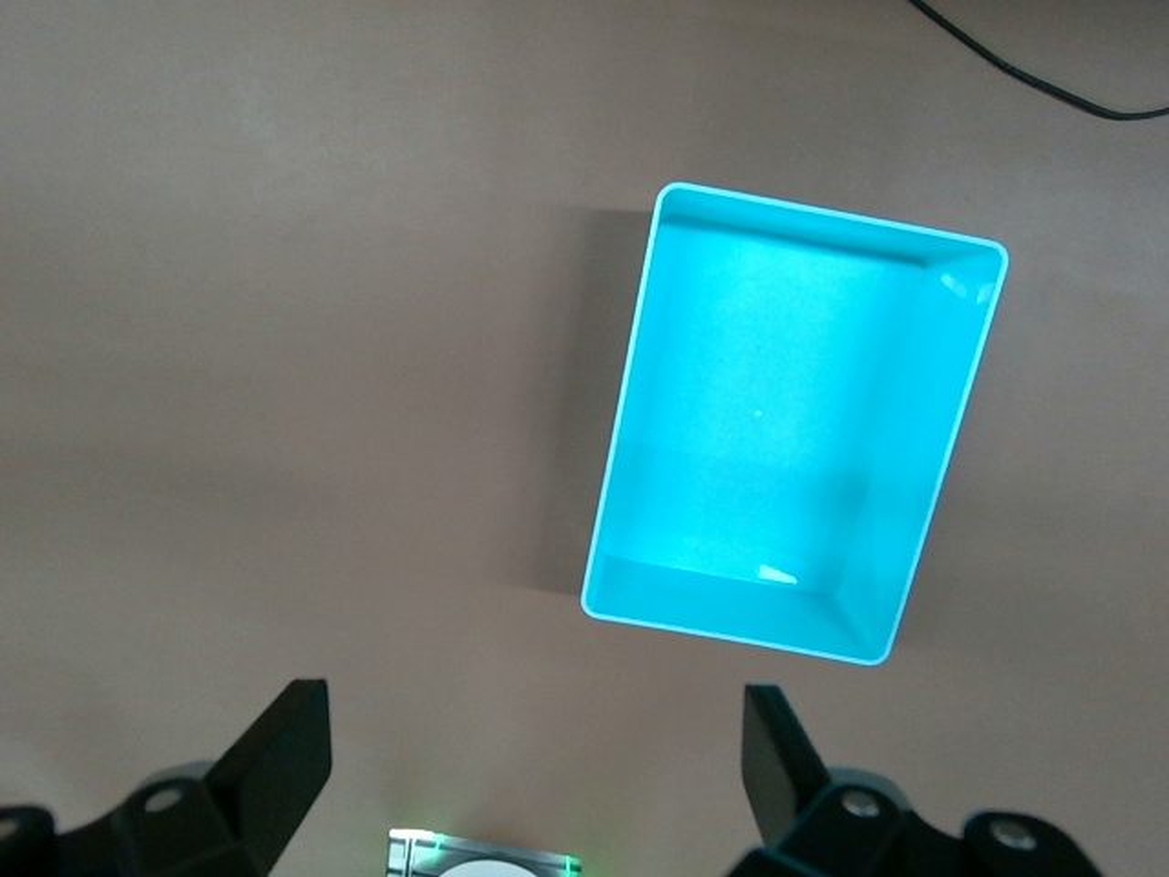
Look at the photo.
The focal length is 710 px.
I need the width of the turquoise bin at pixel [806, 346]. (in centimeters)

25.6 centimeters

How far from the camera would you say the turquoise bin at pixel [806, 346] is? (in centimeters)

58.5 centimeters

